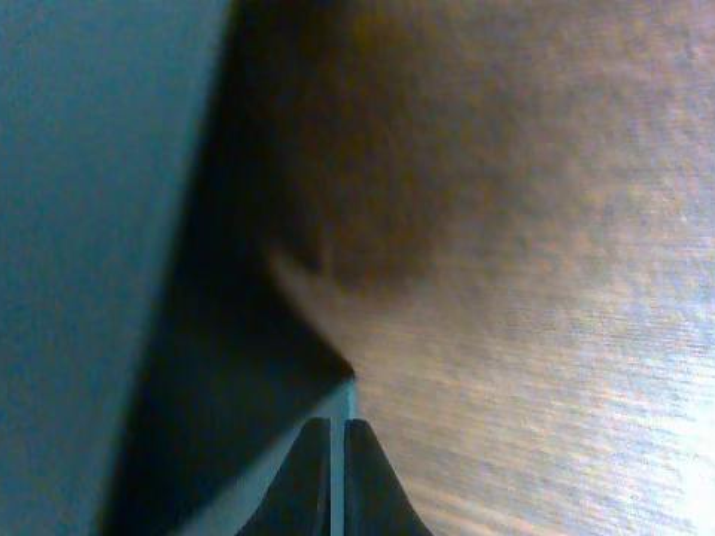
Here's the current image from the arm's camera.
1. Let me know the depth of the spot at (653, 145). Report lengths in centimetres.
roughly 8.8 centimetres
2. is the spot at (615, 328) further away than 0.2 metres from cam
no
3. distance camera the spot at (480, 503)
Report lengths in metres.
roughly 0.131 metres
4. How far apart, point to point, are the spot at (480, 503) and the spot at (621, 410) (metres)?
roughly 0.048 metres
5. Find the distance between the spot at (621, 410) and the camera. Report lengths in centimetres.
roughly 10.5 centimetres
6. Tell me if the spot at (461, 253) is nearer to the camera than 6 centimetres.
no
